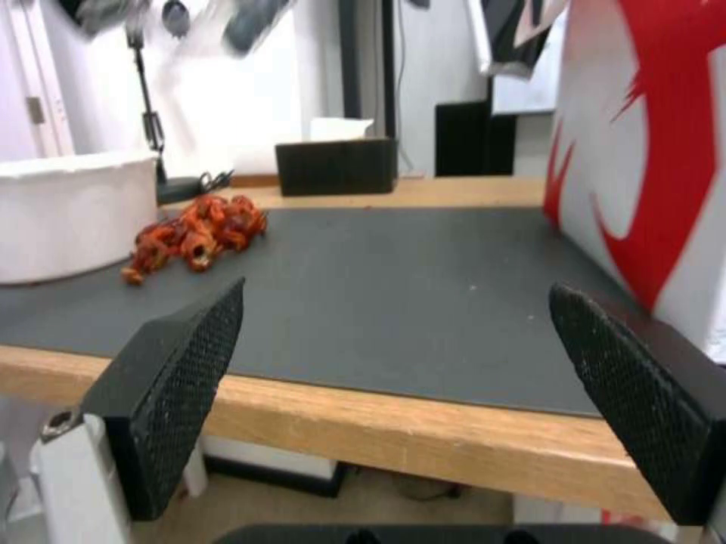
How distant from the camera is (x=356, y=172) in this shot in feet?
2.298

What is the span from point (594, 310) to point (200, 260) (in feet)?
1.279

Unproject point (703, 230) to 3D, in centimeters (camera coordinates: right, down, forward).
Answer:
(19.5, -2.1, 21.2)

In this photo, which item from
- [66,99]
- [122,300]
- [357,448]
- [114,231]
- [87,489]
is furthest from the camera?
[66,99]

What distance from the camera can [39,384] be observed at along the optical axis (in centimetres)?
27.0

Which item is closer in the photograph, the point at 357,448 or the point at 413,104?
the point at 357,448

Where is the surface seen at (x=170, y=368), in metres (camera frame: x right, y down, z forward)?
(-0.043, 0.015, 0.081)

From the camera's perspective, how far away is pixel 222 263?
42.7cm

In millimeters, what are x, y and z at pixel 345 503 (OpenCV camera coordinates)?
(-65, 527, 1146)

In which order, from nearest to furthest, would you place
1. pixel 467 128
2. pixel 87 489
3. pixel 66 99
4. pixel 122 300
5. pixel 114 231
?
pixel 87 489 < pixel 122 300 < pixel 114 231 < pixel 66 99 < pixel 467 128

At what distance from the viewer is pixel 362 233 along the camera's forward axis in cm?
49.8

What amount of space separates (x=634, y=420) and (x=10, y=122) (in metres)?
1.158

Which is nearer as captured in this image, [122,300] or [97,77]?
[122,300]

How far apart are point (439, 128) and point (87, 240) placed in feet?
8.676

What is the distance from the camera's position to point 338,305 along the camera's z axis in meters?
0.319

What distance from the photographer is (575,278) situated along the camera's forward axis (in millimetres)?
331

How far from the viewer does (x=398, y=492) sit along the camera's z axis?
116.5cm

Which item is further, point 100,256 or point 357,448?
point 100,256

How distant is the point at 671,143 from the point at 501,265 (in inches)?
6.31

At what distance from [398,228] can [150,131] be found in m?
0.622

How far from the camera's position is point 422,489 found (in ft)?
3.832

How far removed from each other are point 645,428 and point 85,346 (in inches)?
13.79

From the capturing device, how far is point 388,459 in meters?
0.204
